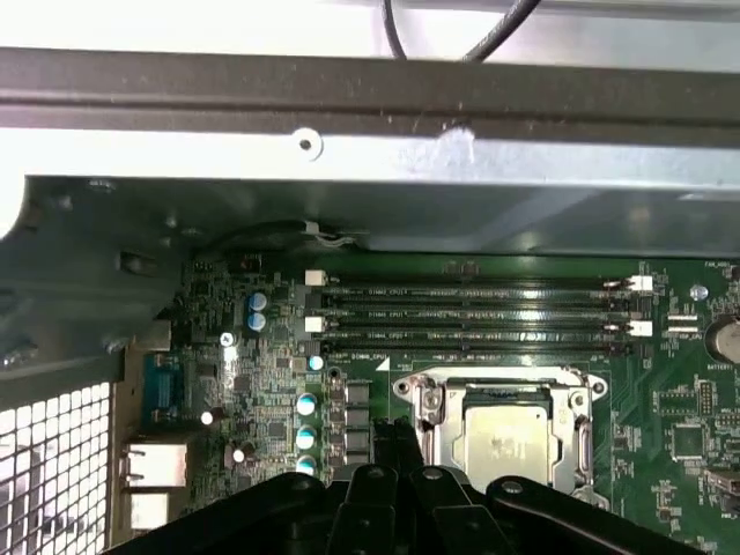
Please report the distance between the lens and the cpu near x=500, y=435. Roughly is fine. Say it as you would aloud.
Twenty-one centimetres.
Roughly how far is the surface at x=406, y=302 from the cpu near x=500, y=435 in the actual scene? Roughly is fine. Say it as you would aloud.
Seven centimetres.
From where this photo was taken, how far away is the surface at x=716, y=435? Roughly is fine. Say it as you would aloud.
Twenty-two centimetres.
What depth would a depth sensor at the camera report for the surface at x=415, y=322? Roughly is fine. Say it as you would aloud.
Twenty-two centimetres.
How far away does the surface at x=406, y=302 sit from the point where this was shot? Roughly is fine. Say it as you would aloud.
Twenty-two centimetres.
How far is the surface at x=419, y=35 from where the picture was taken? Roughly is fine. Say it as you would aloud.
Twenty-five centimetres.
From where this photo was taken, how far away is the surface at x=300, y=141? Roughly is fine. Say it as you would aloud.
Seven centimetres.
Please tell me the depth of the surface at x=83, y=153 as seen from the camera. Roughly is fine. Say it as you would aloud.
Seven centimetres.
